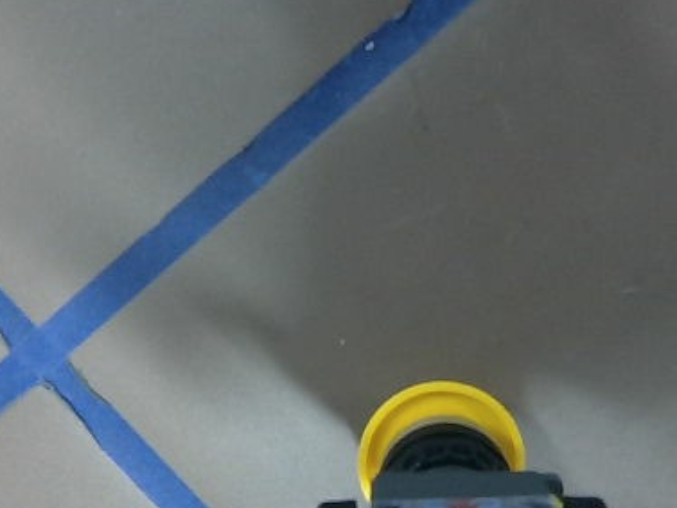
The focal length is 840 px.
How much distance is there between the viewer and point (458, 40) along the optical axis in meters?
0.195

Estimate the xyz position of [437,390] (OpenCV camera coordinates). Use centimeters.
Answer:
(2.4, 3.3, 20.3)

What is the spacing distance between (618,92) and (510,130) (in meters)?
0.027

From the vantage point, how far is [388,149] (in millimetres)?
203

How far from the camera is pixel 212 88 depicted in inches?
8.01

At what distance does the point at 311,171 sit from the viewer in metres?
0.206

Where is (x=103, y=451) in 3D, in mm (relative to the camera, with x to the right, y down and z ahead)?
(-62, 52, 228)

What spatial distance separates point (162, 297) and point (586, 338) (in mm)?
107

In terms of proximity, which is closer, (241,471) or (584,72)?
(584,72)

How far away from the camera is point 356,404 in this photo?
218 millimetres

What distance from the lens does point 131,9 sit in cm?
20.1

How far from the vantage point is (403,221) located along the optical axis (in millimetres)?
206

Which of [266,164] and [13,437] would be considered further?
[13,437]

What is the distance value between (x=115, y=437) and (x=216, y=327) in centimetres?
4.1

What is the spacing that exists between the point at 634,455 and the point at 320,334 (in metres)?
0.087

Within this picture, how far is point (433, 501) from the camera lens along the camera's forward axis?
0.447 feet

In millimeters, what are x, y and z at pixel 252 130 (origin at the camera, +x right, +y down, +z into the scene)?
(-21, -30, 205)

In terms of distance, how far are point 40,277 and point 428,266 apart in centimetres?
9.8

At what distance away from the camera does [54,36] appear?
20.4cm

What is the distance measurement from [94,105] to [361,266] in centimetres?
7.5
